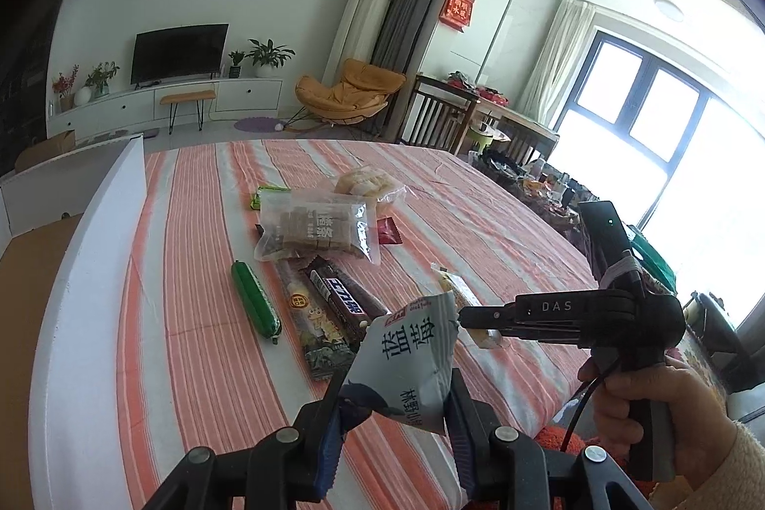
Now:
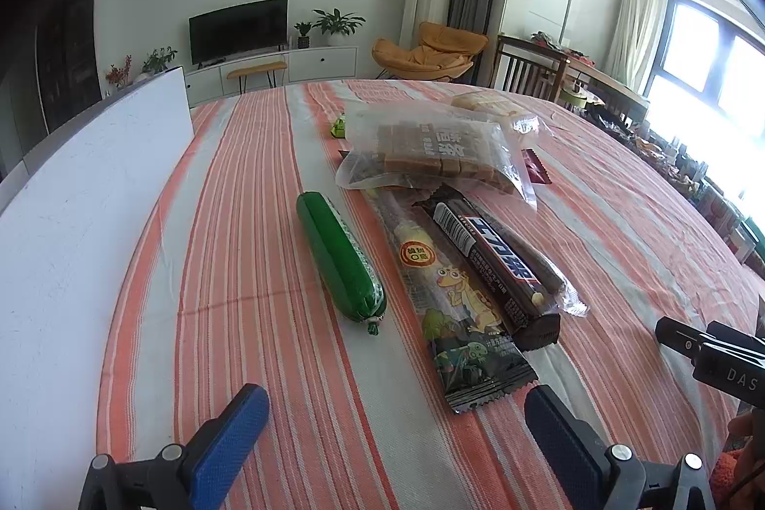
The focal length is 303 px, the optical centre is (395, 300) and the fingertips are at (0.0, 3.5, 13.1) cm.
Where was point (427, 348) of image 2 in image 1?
[302, 350]
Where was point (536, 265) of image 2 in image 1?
[368, 304]
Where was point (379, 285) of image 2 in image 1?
[277, 319]
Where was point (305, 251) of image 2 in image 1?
[237, 299]
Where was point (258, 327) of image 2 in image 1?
[215, 342]
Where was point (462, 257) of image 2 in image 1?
[325, 301]
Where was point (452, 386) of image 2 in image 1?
[314, 368]
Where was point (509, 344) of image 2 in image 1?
[345, 348]
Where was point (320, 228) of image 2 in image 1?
[245, 287]
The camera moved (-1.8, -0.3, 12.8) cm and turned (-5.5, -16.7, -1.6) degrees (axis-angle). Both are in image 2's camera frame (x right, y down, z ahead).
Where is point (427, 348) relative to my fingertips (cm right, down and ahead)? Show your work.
Match in image 1: (302, 350)
Lens distortion: too large to triangulate
Depth by eye: about 12.7 cm
Right of the camera = (x - centre x) * depth / focal length = (427 - 395) * 12.7 / 303 = 1.3 cm
Down from the camera = (y - centre y) * depth / focal length = (348 - 300) * 12.7 / 303 = 2.0 cm
Offset = (right, down, depth) - fingertips = (1.3, 2.0, 12.7) - (0.0, 3.5, 13.1) = (1.3, -1.5, -0.4) cm
Between the fingers? maybe
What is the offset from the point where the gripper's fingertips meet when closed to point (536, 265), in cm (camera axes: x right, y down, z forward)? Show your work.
Match in image 1: (368, 304)
Lens distortion: too large to triangulate
Depth by eye: about 15.0 cm
Right of the camera: about 7.6 cm
Down from the camera: about -1.9 cm
Offset = (right, down, depth) - fingertips = (7.6, -1.9, 15.0) - (0.0, 3.5, 13.1) = (7.6, -5.4, 1.9) cm
Between the fingers? no
